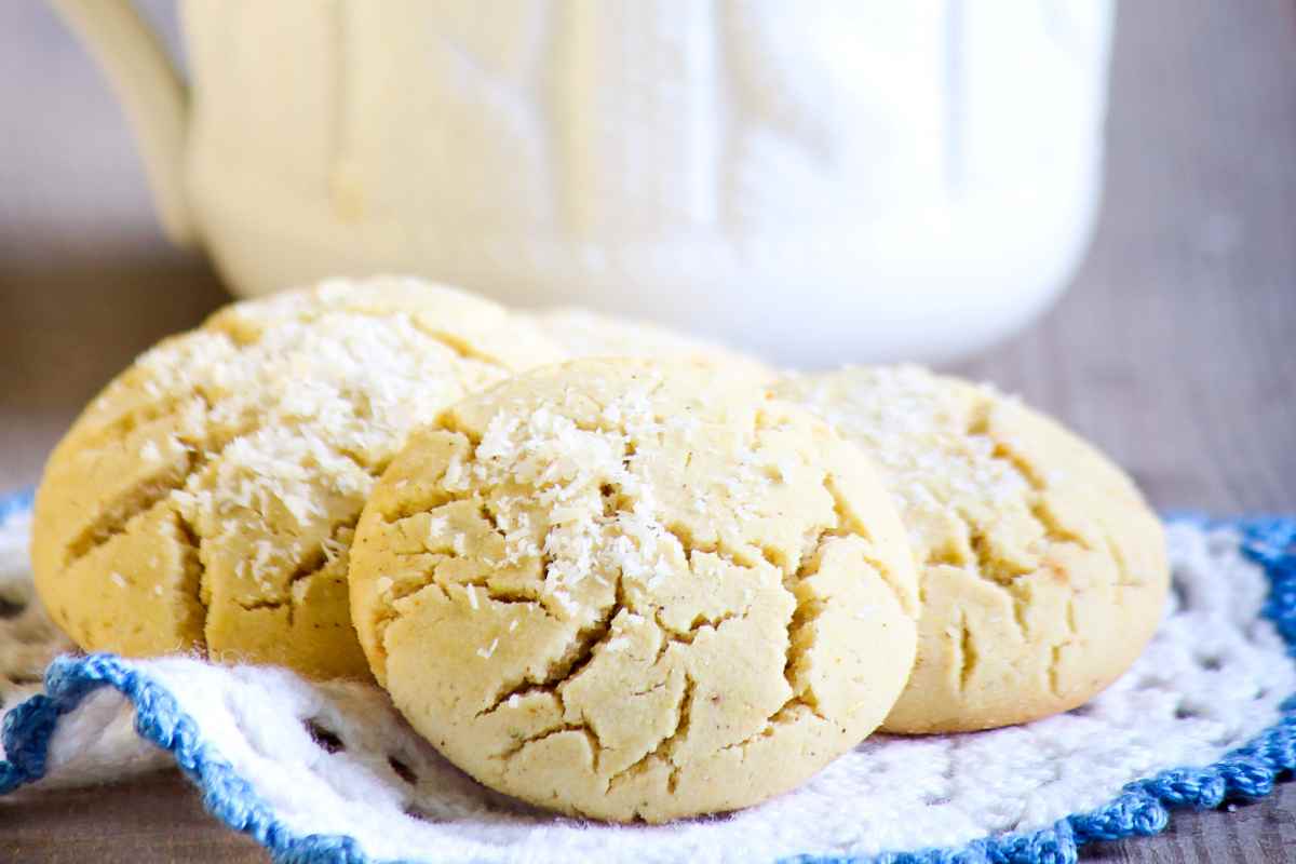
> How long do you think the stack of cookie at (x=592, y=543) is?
0.132 m
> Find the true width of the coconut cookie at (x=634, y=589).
0.063 m
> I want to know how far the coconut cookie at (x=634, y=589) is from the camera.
0.281 m
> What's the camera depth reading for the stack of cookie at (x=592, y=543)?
0.284 m
